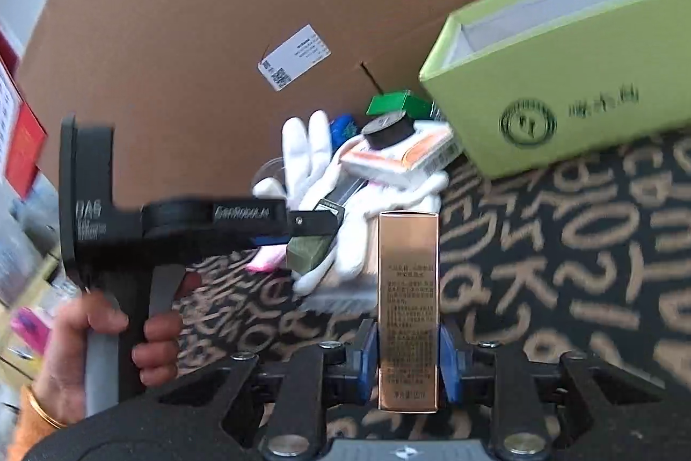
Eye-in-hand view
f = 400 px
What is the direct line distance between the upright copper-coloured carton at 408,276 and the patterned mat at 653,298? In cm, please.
Approximately 10.6 cm
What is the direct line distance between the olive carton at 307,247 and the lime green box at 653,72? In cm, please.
Approximately 24.2 cm
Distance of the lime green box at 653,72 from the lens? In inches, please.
Approximately 7.2 in
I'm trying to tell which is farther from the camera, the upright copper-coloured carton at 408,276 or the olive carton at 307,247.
The olive carton
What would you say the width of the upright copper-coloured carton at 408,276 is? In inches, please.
Approximately 0.8 in
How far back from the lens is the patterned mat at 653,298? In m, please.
Approximately 0.144 m
